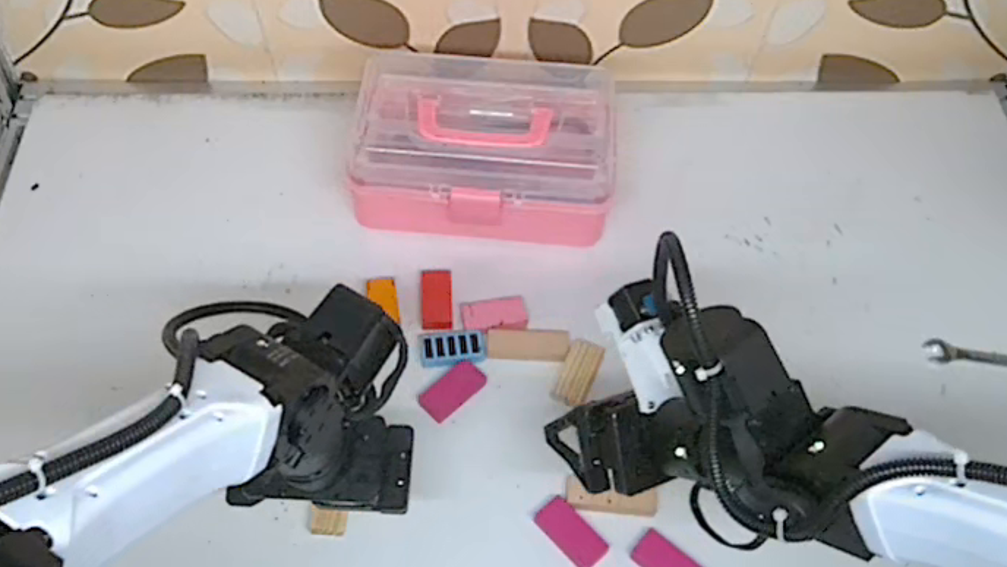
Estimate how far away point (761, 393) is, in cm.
67.4
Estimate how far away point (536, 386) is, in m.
0.98
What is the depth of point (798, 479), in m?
0.63
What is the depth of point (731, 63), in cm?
123.6
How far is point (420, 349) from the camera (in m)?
1.01
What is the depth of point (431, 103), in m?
1.05
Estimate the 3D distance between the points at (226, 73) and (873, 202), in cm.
72.9
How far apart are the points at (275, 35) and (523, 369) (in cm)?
47.8
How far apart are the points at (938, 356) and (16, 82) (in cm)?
103.9
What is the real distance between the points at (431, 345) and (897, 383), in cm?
43.0
